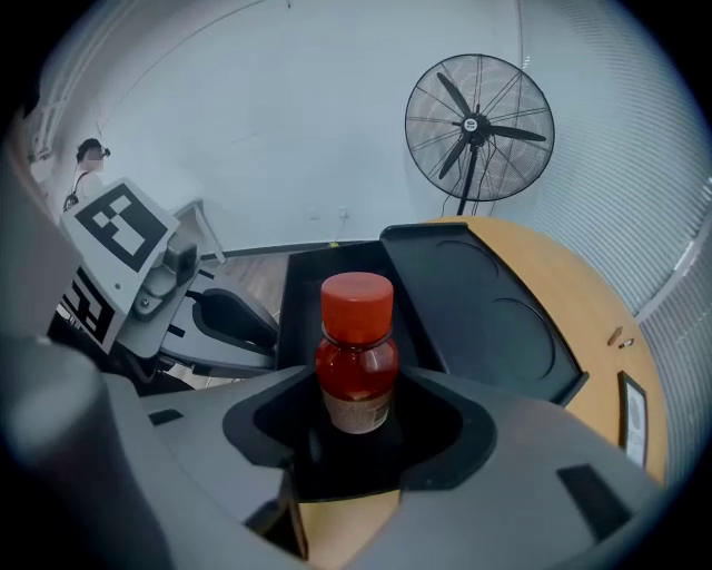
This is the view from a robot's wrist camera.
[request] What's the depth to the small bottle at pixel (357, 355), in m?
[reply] ~0.070 metres
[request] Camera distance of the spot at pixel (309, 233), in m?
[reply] ~1.472 metres
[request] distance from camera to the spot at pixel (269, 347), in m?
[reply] ~0.159 metres
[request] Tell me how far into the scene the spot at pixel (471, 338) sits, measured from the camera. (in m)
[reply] ~0.114 metres
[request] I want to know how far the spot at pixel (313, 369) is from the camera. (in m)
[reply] ~0.084 metres
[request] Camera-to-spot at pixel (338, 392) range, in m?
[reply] ~0.073 metres
